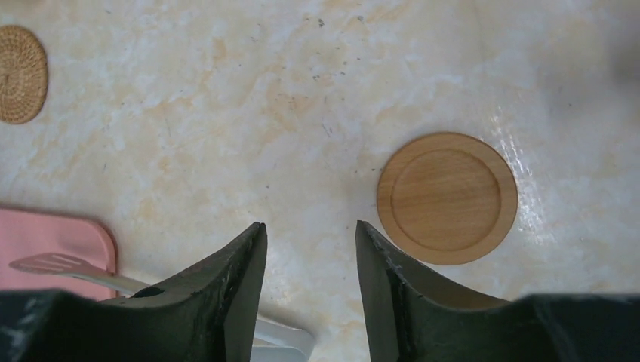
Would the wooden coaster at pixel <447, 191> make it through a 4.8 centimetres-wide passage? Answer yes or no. No.
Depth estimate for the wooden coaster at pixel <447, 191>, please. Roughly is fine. 0.22 metres.
